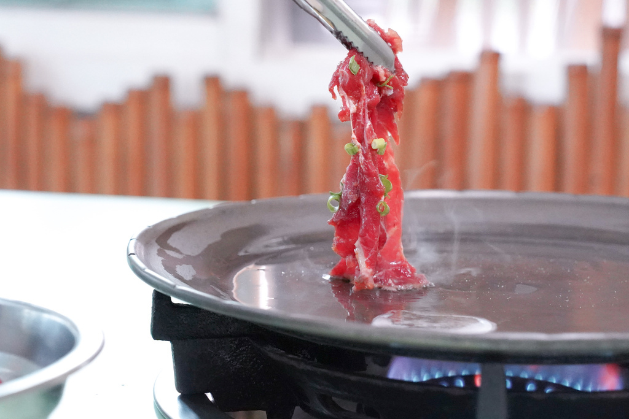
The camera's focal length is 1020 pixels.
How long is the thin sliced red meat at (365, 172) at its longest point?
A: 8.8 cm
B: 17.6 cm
B: 17.6 cm
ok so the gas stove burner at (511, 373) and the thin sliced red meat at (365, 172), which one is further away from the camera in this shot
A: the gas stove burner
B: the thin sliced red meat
B: the thin sliced red meat
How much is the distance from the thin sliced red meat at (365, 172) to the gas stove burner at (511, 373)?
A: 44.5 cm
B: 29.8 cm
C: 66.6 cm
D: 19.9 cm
D: 19.9 cm
